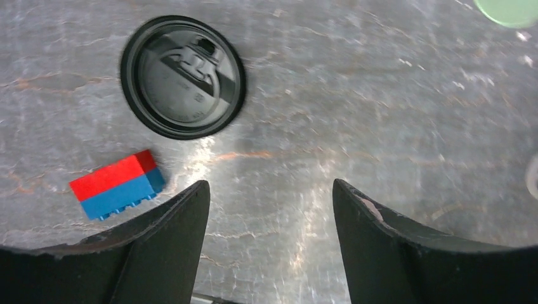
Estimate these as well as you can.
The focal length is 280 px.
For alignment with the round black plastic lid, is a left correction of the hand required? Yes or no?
yes
